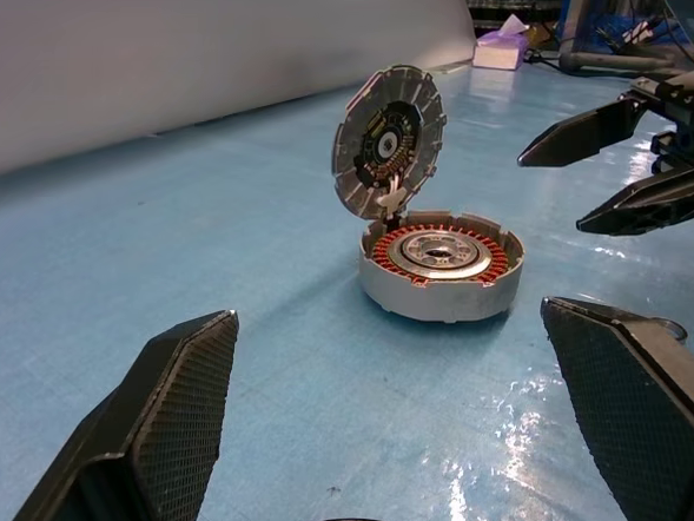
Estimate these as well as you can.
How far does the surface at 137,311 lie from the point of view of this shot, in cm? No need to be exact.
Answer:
roughly 28 cm
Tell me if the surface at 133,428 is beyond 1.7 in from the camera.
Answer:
yes
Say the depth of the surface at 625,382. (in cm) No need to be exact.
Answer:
roughly 7 cm
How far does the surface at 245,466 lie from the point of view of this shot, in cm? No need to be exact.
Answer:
roughly 19 cm
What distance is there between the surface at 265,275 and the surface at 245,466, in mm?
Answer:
roughly 142 mm
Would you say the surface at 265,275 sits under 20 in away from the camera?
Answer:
yes
